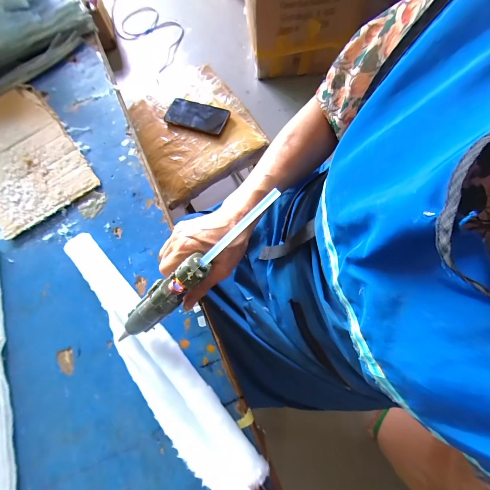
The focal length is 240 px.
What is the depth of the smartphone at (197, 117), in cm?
65.0
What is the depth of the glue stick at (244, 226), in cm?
21.3
